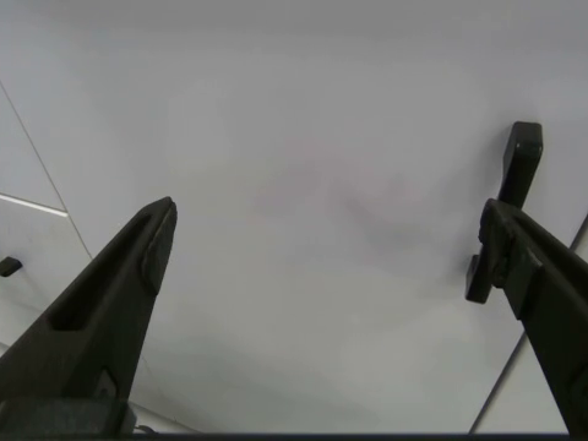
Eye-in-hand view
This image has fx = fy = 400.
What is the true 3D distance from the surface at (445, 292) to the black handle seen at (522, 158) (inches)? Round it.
5 inches

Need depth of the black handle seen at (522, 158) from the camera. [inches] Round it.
7 inches

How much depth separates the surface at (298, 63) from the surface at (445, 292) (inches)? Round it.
2 inches

